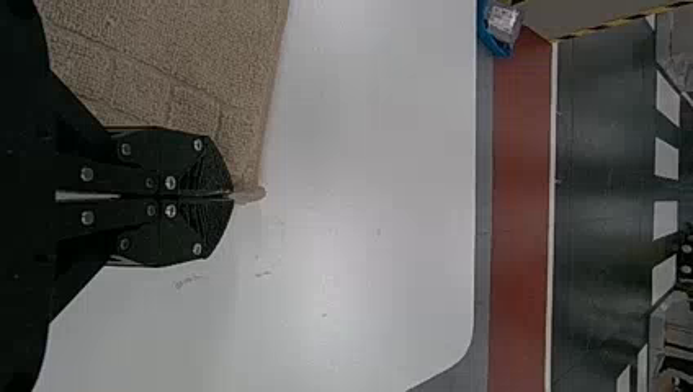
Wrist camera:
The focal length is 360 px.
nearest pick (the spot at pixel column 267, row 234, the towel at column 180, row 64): the towel at column 180, row 64
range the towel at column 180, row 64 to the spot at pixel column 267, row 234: 4.7 inches
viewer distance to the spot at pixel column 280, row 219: 10.0 inches
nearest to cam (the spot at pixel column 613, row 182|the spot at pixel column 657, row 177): the spot at pixel column 613, row 182
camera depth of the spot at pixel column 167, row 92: 8.0 inches
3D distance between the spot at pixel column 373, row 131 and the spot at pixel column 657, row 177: 260.8 inches
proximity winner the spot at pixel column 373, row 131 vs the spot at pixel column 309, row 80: the spot at pixel column 309, row 80
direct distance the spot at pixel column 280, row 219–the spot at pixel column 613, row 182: 175.2 inches
